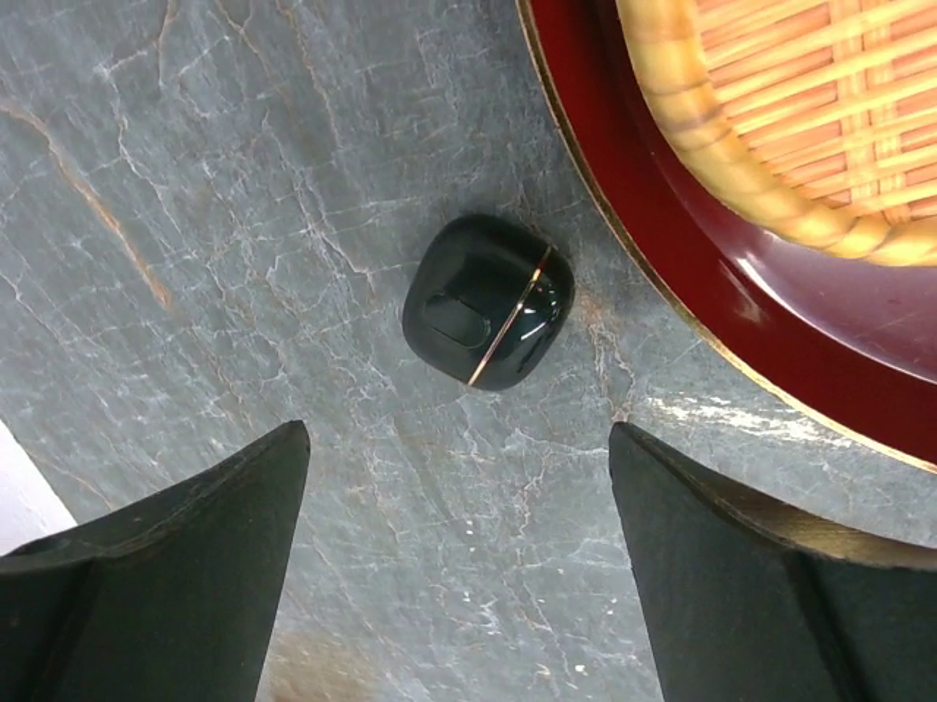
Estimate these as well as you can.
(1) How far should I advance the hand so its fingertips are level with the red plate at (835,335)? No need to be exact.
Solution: 2 centimeters
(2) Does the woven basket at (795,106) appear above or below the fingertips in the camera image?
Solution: above
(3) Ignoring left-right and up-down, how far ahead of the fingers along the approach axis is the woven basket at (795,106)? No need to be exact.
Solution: 2 centimeters
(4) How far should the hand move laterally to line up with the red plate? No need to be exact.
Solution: right: 10 centimeters
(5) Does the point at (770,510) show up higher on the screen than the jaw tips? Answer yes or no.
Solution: no
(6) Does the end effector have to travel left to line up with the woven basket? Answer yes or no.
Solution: no
